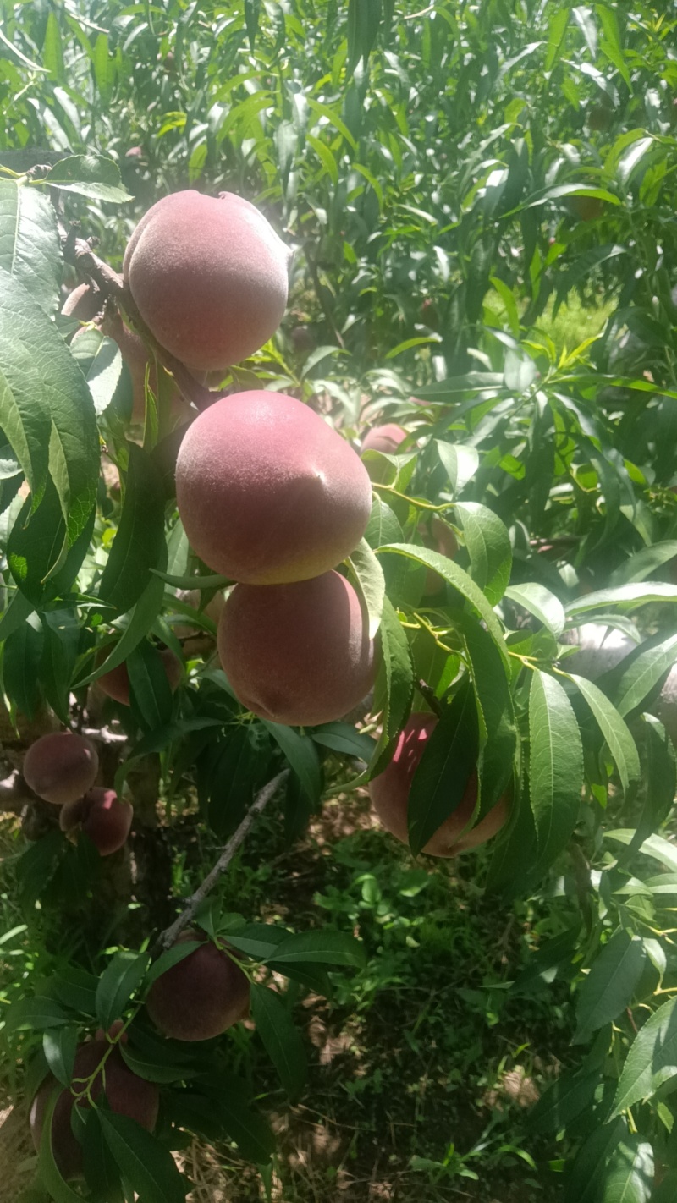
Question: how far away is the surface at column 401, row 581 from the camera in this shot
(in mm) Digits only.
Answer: 419

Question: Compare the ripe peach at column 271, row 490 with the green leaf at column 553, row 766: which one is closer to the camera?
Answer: ripe peach

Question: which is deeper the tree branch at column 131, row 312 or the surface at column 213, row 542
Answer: tree branch at column 131, row 312

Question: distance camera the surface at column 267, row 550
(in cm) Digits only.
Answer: 34.5

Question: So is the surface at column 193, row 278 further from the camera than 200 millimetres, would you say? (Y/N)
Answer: Y

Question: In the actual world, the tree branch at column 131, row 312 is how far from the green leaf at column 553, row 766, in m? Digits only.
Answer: 0.271

